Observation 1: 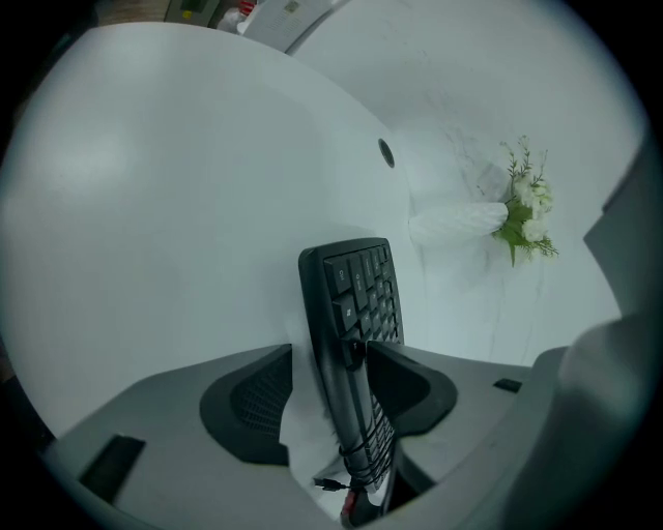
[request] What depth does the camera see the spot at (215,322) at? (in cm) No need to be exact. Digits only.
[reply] 7
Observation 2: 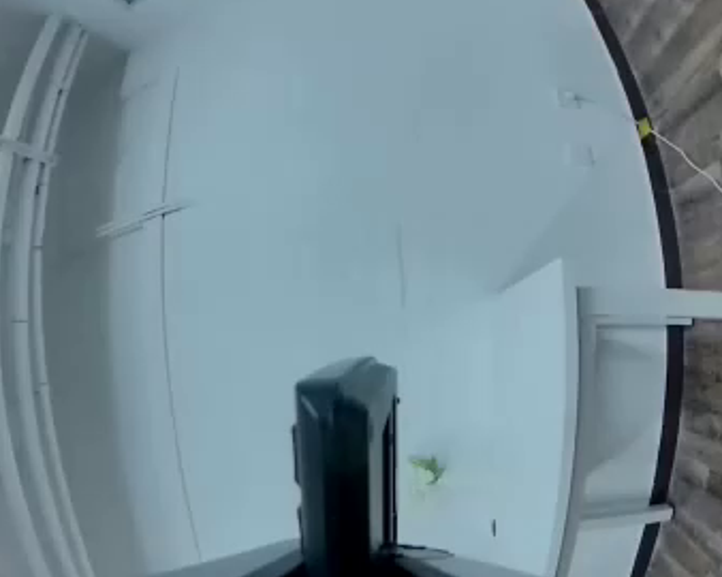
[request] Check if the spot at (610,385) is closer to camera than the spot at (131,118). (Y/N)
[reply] Y
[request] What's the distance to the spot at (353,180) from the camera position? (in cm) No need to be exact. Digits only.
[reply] 124
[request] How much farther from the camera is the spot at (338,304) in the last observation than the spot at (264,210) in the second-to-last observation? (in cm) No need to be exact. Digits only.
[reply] 110
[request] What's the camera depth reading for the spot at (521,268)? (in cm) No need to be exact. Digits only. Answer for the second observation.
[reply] 109
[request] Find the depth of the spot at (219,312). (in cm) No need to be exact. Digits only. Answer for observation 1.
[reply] 7
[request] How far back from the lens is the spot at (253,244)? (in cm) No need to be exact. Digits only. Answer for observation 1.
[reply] 9
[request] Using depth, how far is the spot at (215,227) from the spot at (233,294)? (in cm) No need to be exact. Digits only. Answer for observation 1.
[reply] 4
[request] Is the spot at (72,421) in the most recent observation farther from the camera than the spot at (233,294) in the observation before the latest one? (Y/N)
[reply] Y
